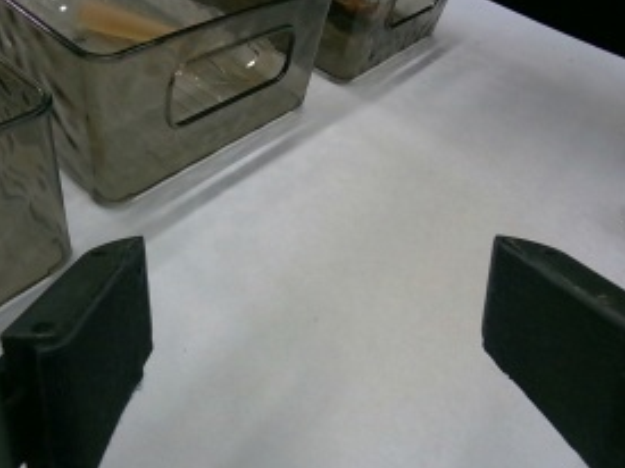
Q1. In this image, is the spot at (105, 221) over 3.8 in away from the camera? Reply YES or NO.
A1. YES

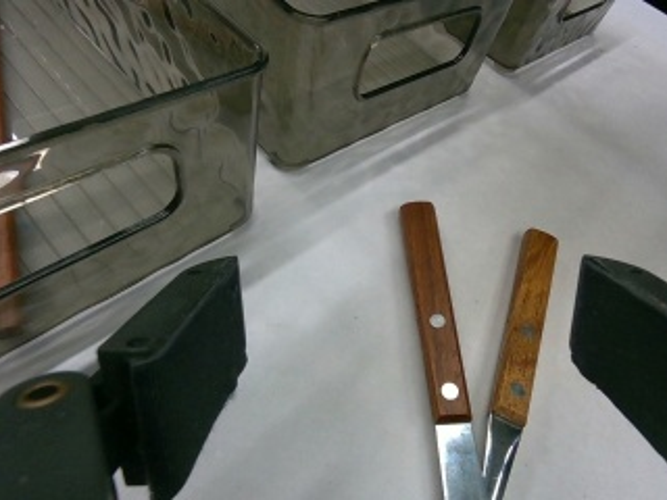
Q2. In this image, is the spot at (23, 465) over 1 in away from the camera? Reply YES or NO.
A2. YES

